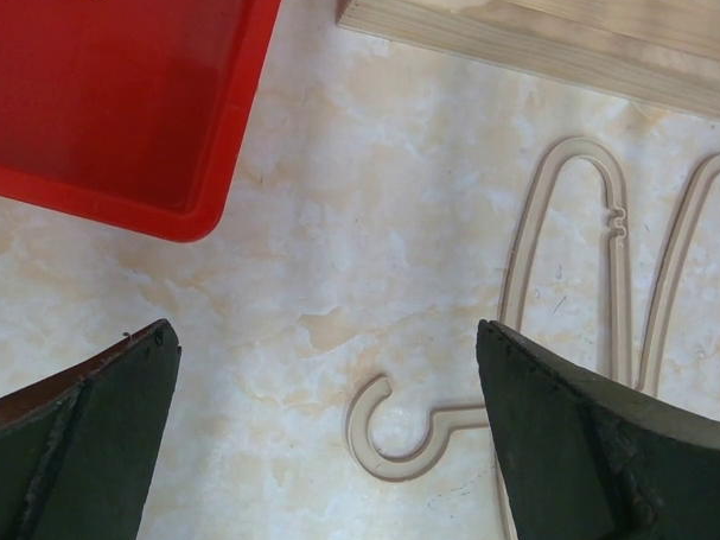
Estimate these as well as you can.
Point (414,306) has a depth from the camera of 370 mm.
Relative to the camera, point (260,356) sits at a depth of 337 mm.
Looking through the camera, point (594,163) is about 414 mm away.
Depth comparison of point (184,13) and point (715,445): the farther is point (184,13).
